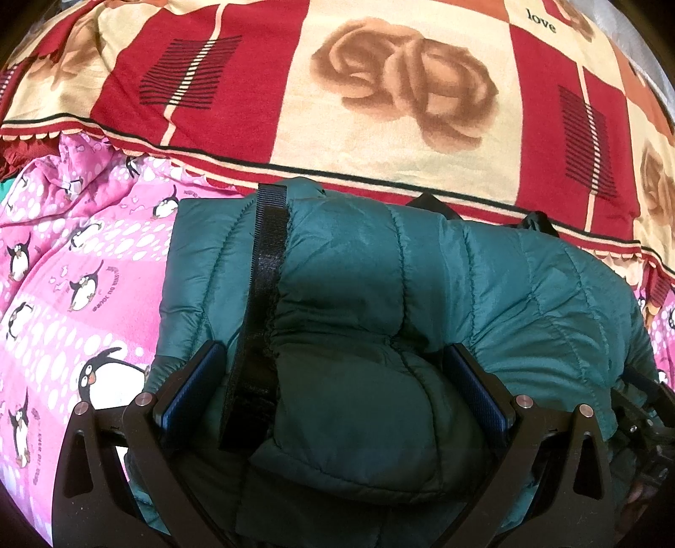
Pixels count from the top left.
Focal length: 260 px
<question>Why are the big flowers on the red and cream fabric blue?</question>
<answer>They aren't blue; they're brown.</answer>
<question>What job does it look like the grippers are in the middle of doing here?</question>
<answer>They seem to be folding or handling a padded garment on a bed.</answer>
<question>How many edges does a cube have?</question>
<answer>Twelve edges.</answer>
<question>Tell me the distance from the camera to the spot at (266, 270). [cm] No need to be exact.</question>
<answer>About 9 cm.</answer>
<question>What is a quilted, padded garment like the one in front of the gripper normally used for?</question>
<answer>Keeping warm in cold weather.</answer>
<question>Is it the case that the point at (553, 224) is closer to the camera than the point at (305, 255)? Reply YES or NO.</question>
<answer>NO.</answer>
